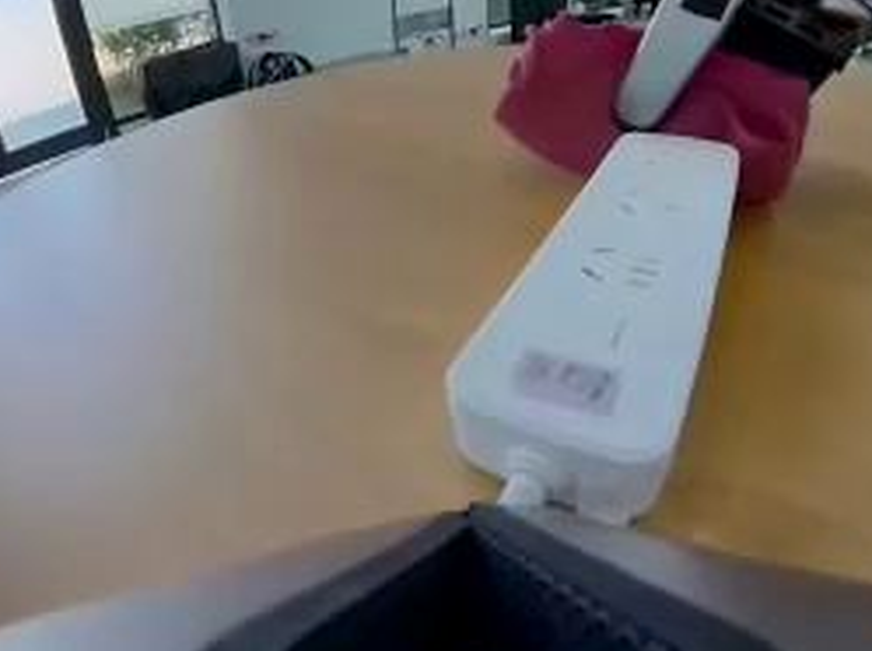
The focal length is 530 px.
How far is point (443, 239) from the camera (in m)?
0.246
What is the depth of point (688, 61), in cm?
22.5
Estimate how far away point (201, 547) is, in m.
0.121
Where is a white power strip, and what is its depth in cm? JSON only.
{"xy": [565, 393], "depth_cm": 12.8}
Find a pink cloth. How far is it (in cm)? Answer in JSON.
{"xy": [558, 110], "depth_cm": 25.9}
